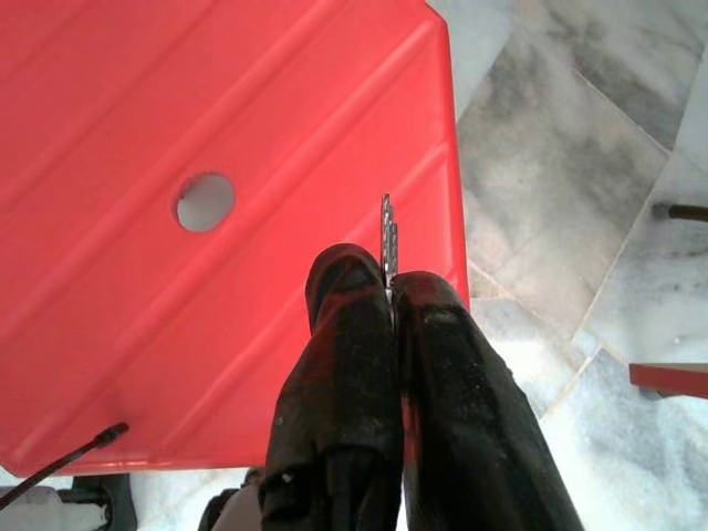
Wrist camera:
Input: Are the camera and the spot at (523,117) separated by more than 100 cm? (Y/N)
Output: N.
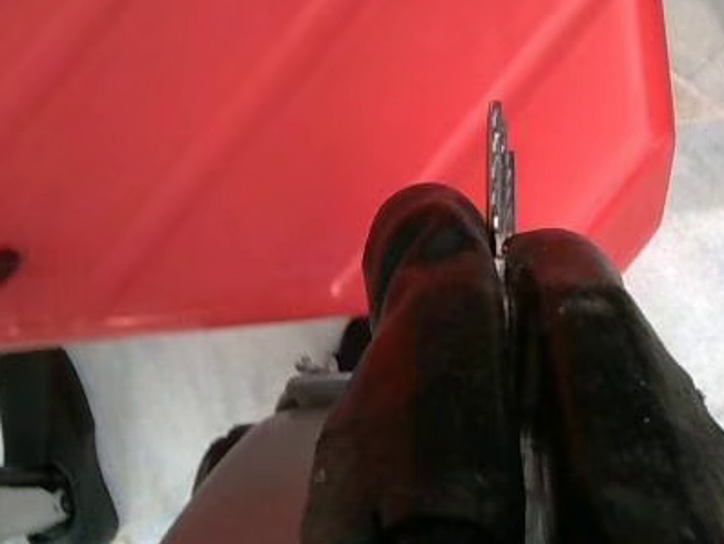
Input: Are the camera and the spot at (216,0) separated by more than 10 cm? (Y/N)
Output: Y.
